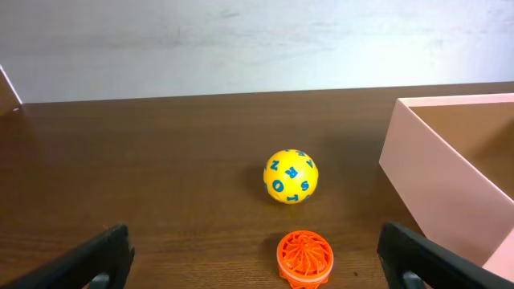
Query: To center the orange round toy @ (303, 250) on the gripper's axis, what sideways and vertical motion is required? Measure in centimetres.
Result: right: 4.4, down: 12.6
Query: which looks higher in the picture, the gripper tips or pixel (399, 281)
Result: the gripper tips
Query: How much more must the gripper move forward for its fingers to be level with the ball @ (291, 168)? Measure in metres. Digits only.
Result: 0.178
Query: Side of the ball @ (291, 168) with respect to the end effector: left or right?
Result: right
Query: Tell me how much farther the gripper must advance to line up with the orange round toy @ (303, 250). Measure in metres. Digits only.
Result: 0.108
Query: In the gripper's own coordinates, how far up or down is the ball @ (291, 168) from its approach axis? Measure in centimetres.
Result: down: 7.9
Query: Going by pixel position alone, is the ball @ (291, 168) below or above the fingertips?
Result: above
